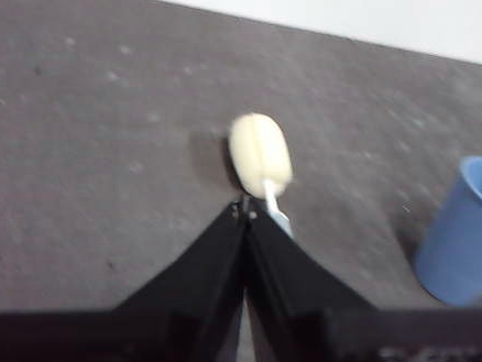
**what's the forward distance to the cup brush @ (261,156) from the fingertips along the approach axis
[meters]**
0.283 m

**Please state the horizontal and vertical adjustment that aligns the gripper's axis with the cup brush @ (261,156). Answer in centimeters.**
1.5 cm right, then 11.7 cm down

